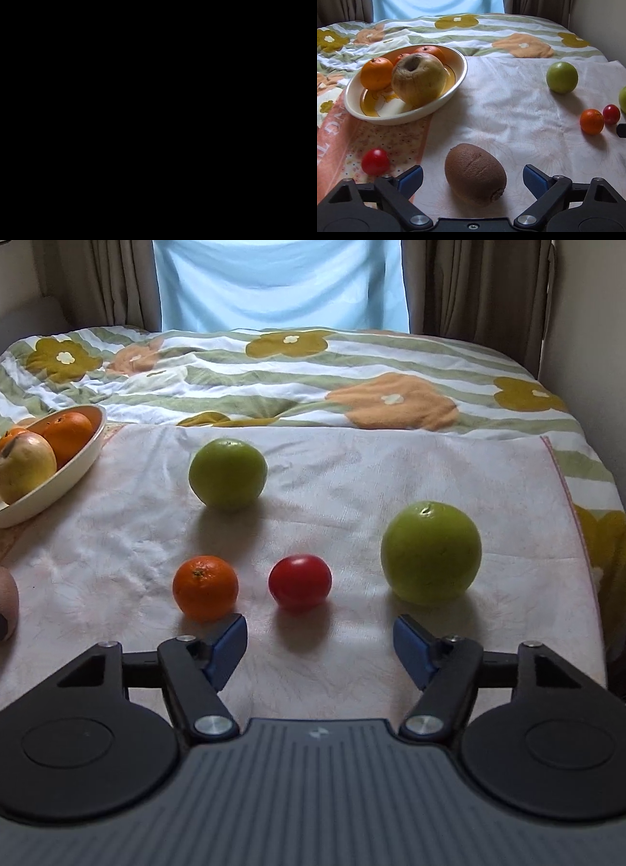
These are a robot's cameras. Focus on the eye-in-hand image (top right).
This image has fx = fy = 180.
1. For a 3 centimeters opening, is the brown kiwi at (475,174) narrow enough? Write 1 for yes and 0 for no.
0
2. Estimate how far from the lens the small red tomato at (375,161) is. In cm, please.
That's 17 centimeters.
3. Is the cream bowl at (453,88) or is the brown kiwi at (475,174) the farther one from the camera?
That would be the cream bowl.
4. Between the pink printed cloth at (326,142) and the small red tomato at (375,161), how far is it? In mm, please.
My estimate is 116 millimeters.
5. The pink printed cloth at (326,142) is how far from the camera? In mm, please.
Approximately 201 millimeters.
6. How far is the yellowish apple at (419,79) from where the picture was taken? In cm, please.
20 centimeters, roughly.
